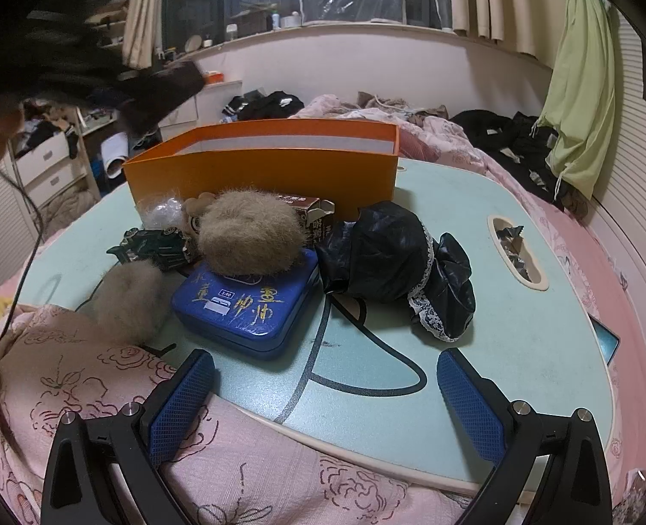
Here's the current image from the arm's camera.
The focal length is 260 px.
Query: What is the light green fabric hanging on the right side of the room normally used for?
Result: Covering a window as a curtain
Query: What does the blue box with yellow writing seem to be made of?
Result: It seems to be made of metal.
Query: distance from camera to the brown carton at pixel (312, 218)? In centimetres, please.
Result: approximately 16.3 centimeters
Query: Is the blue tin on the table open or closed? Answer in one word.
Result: Closed
